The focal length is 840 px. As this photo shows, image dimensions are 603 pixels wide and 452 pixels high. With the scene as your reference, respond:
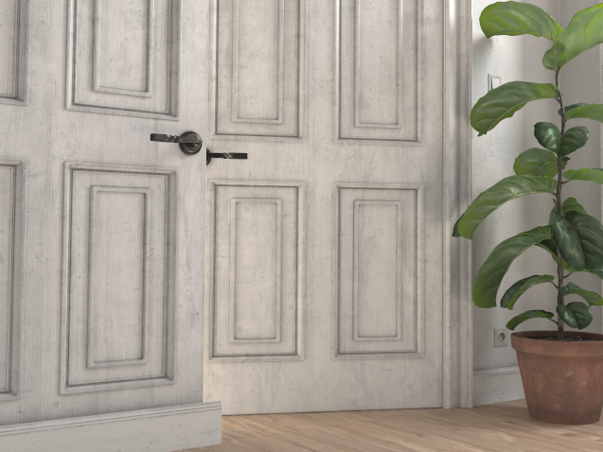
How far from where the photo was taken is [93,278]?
2.59 m

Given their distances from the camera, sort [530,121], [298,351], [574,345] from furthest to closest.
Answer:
1. [530,121]
2. [298,351]
3. [574,345]

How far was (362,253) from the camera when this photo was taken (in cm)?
335

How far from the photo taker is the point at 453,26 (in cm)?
343

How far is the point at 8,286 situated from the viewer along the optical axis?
2457 millimetres

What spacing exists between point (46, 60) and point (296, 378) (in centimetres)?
152

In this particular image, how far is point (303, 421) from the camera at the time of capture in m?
3.12

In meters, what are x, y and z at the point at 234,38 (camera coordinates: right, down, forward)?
(-0.26, -0.73, 3.26)

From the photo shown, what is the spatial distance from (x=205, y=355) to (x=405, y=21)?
1557 millimetres

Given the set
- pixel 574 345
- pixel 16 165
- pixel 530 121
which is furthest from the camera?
pixel 530 121

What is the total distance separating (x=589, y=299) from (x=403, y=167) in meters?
0.90

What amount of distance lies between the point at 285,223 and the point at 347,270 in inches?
12.4

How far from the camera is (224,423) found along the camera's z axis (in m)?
3.09

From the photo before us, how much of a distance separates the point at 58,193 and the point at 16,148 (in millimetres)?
177

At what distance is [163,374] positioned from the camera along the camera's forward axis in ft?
8.96

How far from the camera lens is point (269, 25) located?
130 inches

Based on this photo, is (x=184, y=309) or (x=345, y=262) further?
(x=345, y=262)

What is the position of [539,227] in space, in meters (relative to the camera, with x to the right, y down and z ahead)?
(0.92, 0.01, 3.22)

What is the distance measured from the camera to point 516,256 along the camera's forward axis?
3.29 meters

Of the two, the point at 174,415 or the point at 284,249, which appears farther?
the point at 284,249

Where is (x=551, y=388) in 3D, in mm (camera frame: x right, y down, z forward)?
(917, 595, 3078)

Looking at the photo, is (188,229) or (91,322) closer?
(91,322)

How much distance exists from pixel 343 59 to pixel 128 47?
0.99 m
